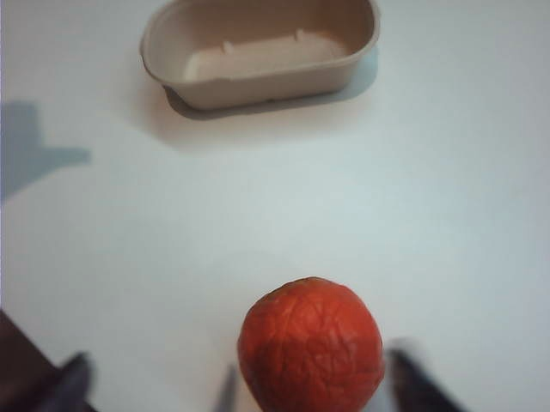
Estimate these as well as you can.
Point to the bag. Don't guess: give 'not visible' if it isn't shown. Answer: not visible
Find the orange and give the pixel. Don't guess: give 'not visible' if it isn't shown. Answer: (311, 343)
